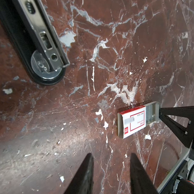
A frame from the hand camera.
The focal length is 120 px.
left or right from the gripper to the opened stapler located at [34, 31] - left
the opened stapler located at [34, 31] vertical alignment error from the gripper axis, hand camera - up by 8.2 cm
the opened stapler located at [34, 31] camera distance - 9.6 cm
